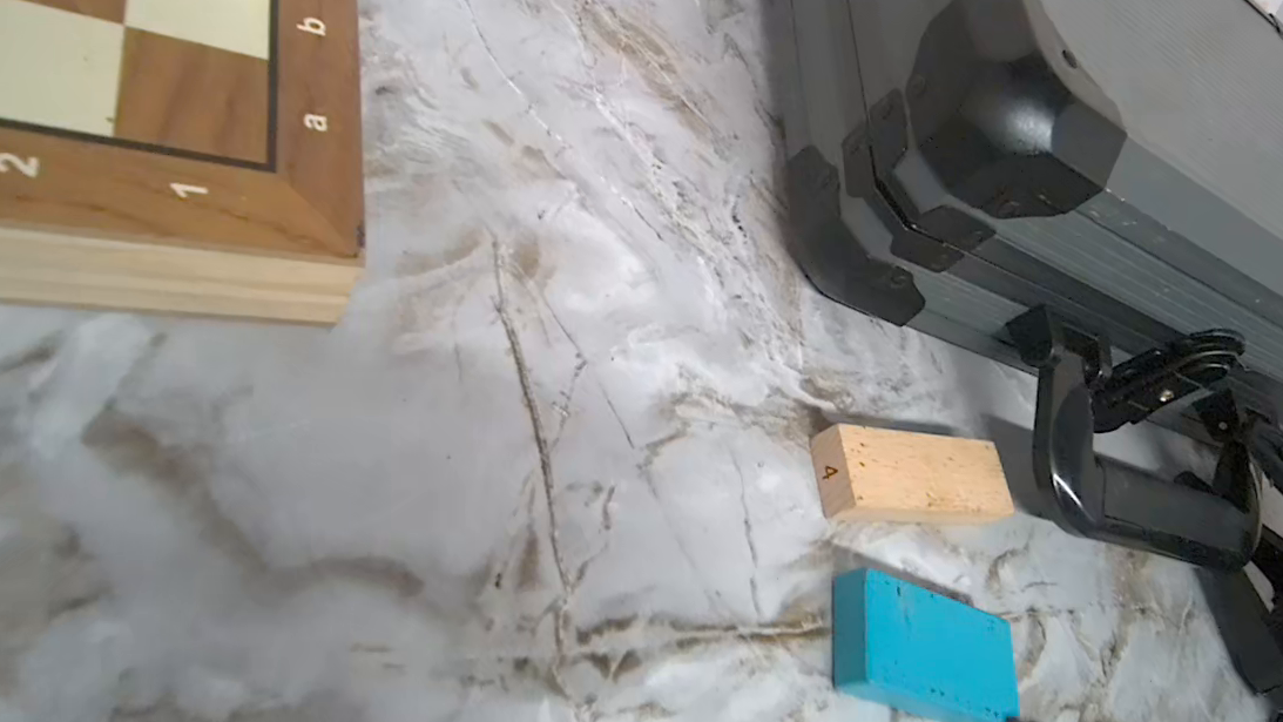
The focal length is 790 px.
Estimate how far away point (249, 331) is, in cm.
17.3
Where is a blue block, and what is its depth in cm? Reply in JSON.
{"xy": [922, 653], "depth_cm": 22.0}
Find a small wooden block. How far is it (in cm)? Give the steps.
Pixel: (891, 477)
Edge pixels: (912, 521), (914, 432)
Span in the image = sqrt((914 - 912)^2 + (521 - 432)^2) = 89 px
True span ≈ 2.7 cm
Depth = focal length * true span / span in the image = 790 * 2.7 / 89 = 24.0 cm
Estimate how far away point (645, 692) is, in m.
0.187
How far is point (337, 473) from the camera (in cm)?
17.1
